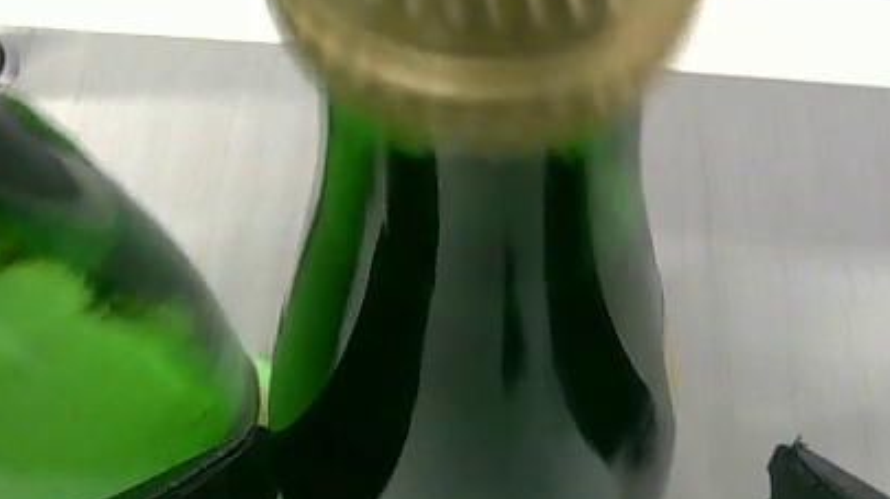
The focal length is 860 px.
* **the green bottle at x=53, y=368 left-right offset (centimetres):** 6.4 to the left
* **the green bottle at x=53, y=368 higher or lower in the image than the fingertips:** higher
